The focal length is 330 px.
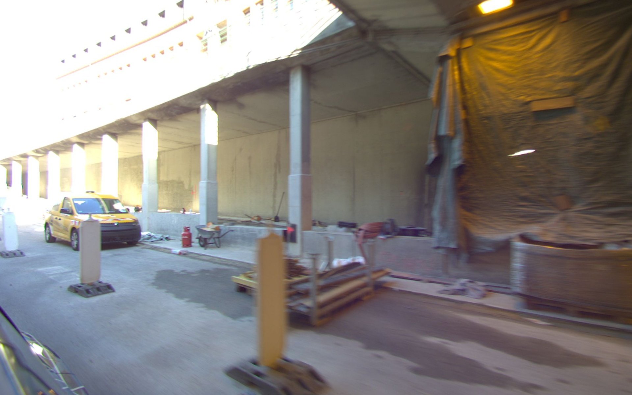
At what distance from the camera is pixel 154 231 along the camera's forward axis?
13.0 m

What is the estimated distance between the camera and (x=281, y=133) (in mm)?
15312

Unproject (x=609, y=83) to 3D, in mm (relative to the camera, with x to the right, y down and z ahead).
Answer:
(4067, -1489, 4472)

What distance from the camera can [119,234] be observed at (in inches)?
395

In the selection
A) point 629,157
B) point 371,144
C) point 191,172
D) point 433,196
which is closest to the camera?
point 629,157

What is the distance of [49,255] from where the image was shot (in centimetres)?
912

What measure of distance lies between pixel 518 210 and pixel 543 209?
32 cm

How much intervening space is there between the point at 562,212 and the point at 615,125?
4.25ft

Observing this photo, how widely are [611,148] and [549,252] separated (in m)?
1.84

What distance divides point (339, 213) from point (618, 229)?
9336 millimetres

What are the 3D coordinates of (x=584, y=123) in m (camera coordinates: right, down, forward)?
(3.92, -1.01, 4.71)

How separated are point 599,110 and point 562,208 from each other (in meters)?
1.40

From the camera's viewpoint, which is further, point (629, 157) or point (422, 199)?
point (422, 199)

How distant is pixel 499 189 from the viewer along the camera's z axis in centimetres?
539

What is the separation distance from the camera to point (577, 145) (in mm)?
4769

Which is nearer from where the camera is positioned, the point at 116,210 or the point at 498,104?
the point at 498,104

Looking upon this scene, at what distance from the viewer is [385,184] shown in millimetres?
11956

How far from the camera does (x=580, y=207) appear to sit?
469 centimetres

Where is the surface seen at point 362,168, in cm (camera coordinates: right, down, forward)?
(196, -106, 1260)

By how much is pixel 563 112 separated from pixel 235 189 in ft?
48.4

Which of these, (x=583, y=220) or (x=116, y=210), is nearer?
(x=583, y=220)

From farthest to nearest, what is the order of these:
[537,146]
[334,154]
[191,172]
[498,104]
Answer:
1. [191,172]
2. [334,154]
3. [498,104]
4. [537,146]

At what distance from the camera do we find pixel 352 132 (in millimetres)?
12897
